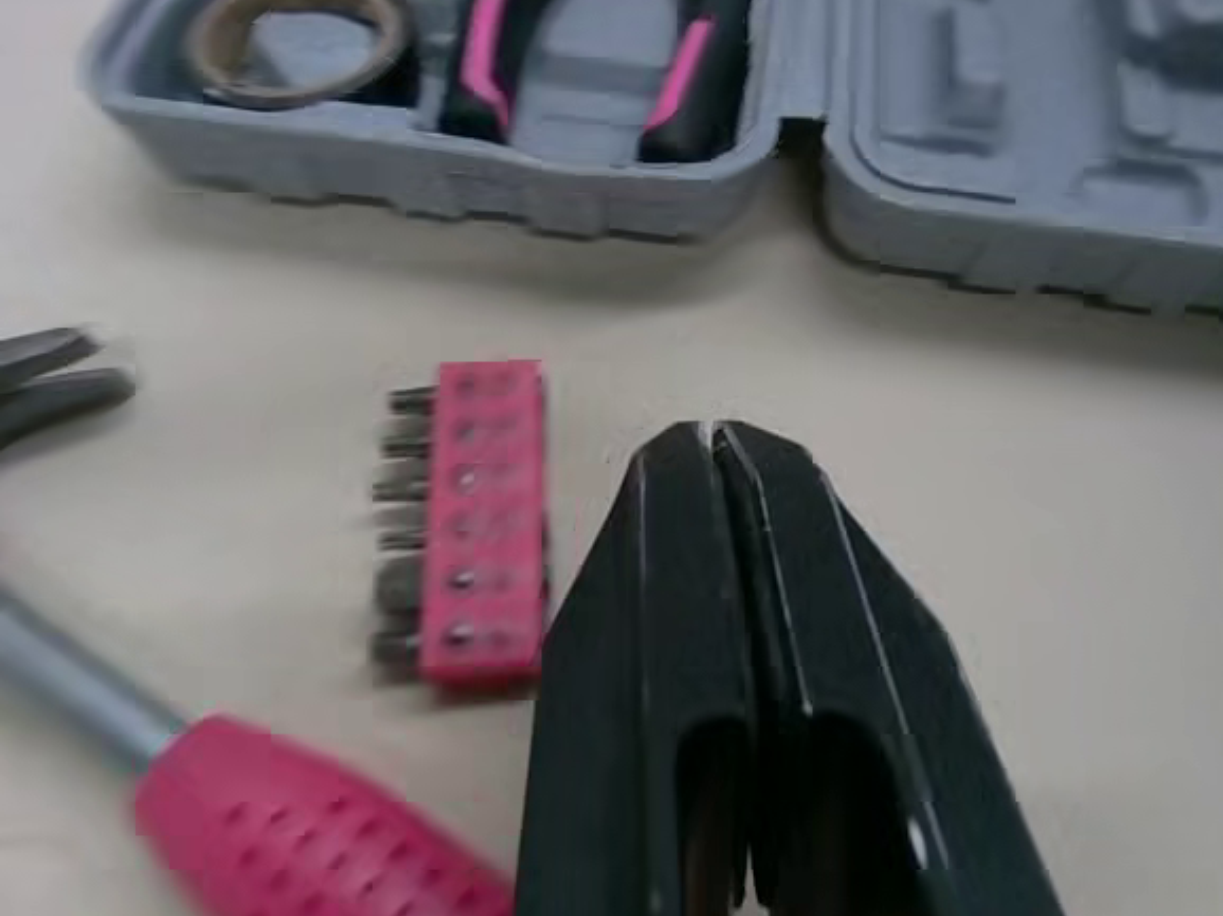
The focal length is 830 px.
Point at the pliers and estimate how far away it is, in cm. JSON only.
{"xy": [39, 396], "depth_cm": 12.5}
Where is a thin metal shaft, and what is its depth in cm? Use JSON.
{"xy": [68, 678], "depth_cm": 10.4}
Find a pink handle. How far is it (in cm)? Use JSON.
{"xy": [288, 847], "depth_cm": 8.8}
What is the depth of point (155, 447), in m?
0.122
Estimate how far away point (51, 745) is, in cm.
10.1
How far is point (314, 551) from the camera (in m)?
0.114
